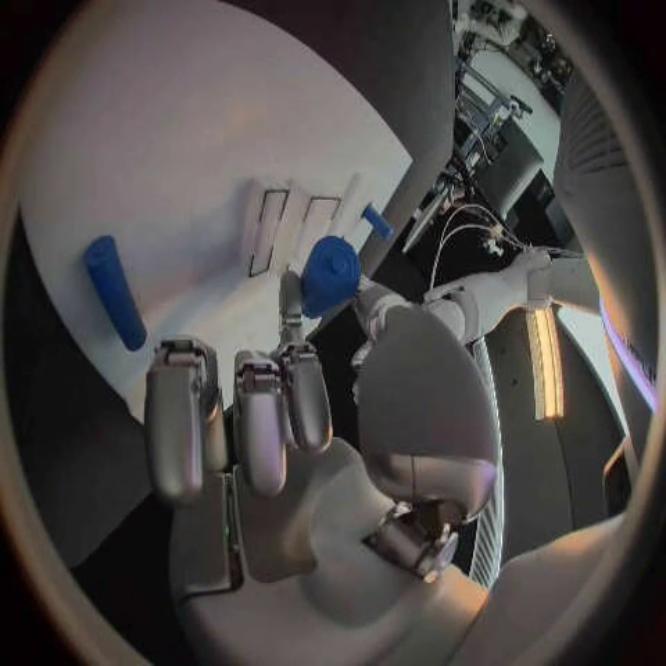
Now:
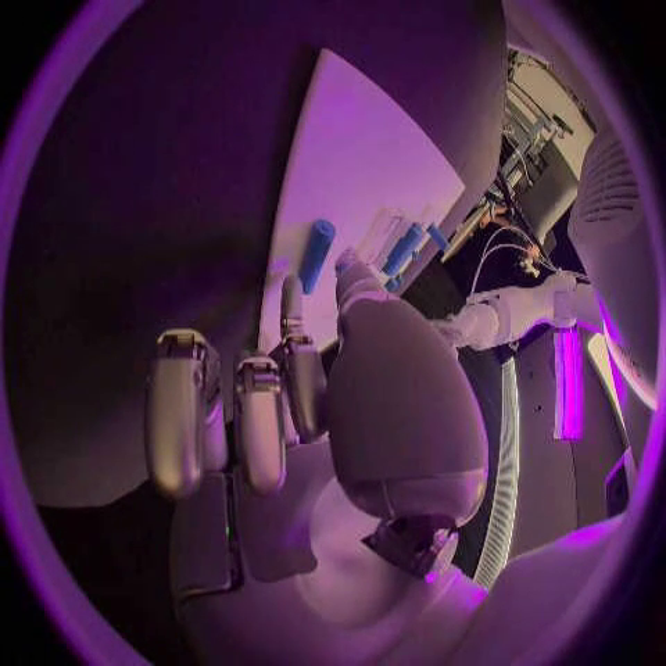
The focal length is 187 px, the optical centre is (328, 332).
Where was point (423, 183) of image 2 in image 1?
[325, 140]
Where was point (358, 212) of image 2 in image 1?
[180, 213]
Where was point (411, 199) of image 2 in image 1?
[306, 167]
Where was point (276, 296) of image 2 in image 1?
[110, 364]
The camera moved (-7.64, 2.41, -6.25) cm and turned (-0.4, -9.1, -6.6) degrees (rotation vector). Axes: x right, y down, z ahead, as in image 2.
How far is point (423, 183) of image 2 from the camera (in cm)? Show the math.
In image 1: (325, 140)
Lens distortion: too large to triangulate
Estimated depth ≈ 16.1 cm
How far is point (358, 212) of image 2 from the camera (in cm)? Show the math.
In image 1: (180, 213)
Lens distortion: too large to triangulate
Estimated depth ≈ 13.6 cm
